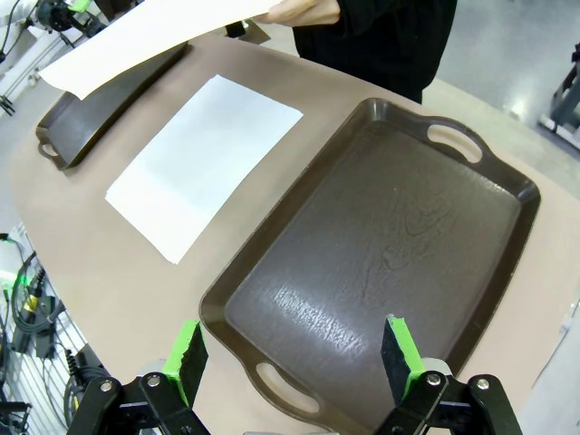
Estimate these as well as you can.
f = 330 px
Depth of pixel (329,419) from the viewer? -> In this image, the depth of pixel (329,419) is roughly 30.1 centimetres.
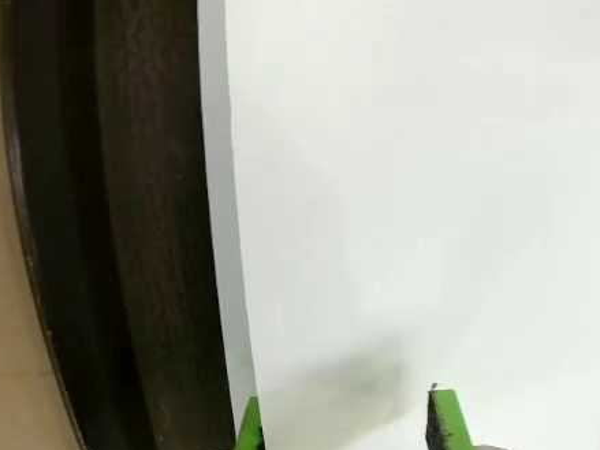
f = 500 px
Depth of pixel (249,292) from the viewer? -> In this image, the depth of pixel (249,292) is roughly 13.7 centimetres.
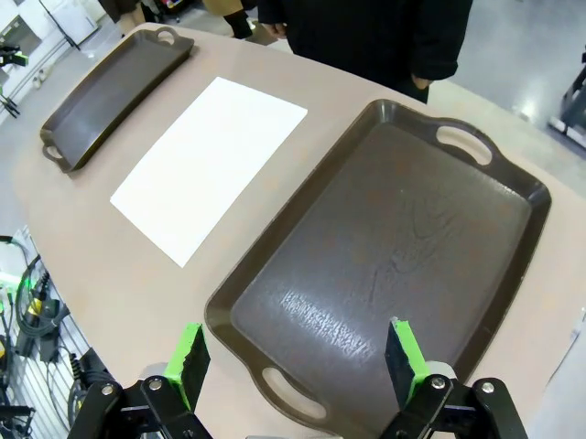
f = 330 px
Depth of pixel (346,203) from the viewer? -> In this image, the depth of pixel (346,203) is roughly 41.0 centimetres.
